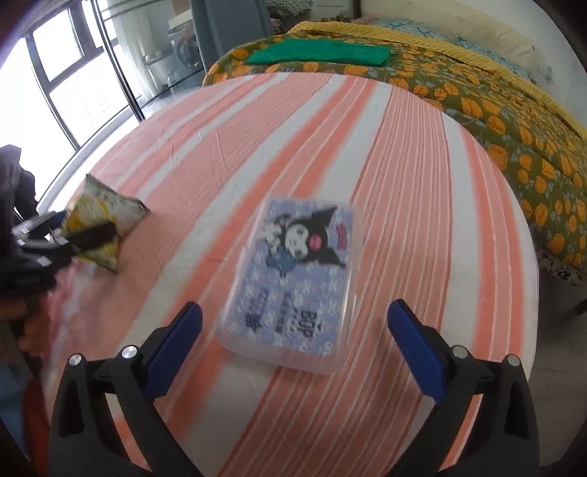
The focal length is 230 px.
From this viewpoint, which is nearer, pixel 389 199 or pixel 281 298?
pixel 281 298

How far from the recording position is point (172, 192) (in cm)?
19.8

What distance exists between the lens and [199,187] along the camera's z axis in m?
0.19

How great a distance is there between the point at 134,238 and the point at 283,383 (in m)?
0.18

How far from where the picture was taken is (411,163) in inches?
7.22

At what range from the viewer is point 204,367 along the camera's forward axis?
11.1 cm

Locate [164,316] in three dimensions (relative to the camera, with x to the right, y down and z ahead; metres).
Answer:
(-0.088, 0.050, 0.130)

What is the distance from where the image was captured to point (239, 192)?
183mm

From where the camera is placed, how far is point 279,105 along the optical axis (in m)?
0.27

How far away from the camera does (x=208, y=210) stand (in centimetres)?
17.7

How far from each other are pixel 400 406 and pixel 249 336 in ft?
0.30

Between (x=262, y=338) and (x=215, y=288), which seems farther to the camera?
(x=215, y=288)

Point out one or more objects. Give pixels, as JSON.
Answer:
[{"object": "clear plastic box", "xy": [294, 283]}]

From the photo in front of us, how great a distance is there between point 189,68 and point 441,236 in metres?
2.65

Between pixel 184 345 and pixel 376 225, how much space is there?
0.14m

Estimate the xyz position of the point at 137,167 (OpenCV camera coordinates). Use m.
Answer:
(-0.211, -0.102, 0.240)

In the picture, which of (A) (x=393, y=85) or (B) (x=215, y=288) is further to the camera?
(A) (x=393, y=85)

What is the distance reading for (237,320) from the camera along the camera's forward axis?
0.313 ft
